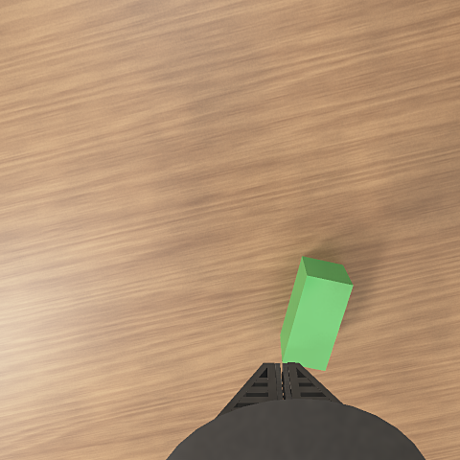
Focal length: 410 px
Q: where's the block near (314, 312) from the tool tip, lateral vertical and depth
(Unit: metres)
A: Right 0.020 m, then up 0.005 m, then forward 0.040 m.
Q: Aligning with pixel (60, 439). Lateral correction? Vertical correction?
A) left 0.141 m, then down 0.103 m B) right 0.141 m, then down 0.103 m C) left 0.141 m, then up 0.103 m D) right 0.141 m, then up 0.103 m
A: A
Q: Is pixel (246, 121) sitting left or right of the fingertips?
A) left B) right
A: A
